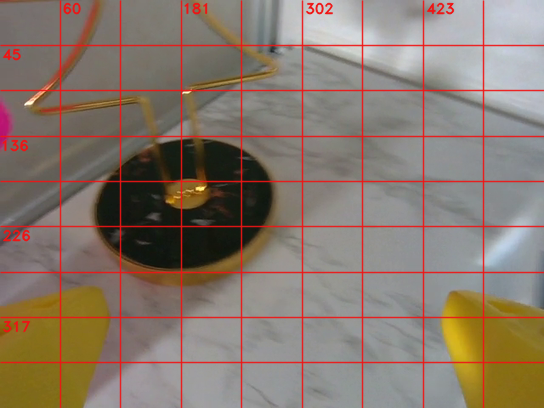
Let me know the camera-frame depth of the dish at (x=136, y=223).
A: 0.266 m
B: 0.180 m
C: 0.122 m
A: 0.266 m

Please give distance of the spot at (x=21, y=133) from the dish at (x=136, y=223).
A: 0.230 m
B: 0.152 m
B: 0.152 m

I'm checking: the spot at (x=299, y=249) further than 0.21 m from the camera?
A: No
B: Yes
B: Yes

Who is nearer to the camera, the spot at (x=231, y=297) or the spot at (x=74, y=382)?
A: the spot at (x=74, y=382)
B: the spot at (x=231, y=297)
A: the spot at (x=74, y=382)

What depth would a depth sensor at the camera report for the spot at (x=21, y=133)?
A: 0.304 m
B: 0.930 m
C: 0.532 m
A: 0.304 m

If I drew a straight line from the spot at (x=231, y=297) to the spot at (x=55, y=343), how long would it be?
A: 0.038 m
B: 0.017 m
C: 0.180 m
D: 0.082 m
C: 0.180 m

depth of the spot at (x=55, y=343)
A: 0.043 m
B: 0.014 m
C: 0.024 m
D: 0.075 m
D: 0.075 m

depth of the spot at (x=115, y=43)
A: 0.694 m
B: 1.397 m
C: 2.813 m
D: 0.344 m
D: 0.344 m

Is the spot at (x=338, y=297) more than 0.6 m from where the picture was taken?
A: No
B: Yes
A: No

